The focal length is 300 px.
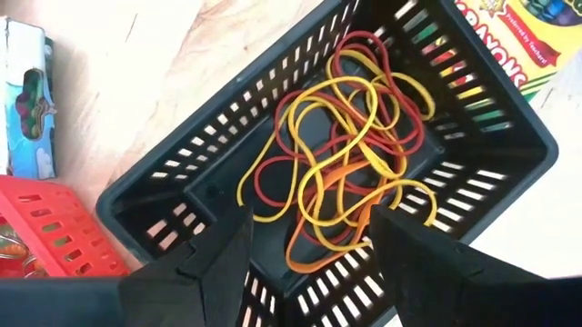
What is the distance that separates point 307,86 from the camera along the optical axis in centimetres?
16.6

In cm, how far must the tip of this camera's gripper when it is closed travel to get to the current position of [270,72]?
6.2

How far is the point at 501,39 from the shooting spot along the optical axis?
166mm

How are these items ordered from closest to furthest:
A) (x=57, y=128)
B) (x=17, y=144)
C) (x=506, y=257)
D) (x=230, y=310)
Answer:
(x=230, y=310)
(x=17, y=144)
(x=57, y=128)
(x=506, y=257)

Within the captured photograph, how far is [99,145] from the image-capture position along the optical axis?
6.18 inches

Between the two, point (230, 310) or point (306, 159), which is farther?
point (306, 159)

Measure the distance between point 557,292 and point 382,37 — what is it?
5.67 inches

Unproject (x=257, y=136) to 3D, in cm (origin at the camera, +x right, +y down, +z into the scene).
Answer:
(-1.8, -1.7, 16.5)

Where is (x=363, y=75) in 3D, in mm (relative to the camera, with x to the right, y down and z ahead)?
(42, -52, 169)

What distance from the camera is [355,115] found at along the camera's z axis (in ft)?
0.52

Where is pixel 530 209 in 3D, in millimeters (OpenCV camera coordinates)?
(156, 28, 187)

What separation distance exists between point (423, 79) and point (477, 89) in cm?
2.7

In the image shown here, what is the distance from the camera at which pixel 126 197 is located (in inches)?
4.45

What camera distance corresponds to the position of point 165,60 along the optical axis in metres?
0.16

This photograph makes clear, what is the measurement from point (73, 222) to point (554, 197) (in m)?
0.28

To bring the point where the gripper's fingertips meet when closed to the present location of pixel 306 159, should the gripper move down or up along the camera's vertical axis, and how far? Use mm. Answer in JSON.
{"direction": "up", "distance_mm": 23}

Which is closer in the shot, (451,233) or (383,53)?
(451,233)

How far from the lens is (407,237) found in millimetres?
80

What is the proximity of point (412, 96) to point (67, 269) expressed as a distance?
183 millimetres

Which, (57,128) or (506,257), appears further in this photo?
(506,257)

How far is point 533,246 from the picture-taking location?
18.9 cm

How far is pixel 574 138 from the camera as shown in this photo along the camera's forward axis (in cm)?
18.7

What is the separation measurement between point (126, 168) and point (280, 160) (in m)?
0.08

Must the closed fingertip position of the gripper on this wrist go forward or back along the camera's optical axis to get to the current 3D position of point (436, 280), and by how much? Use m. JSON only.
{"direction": "back", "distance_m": 0.041}

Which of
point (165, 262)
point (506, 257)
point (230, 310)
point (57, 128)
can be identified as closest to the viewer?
point (165, 262)

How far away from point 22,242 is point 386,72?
21.4 centimetres

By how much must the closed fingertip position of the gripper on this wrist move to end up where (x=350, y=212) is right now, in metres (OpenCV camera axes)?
(0.022, 0.006, 0.049)
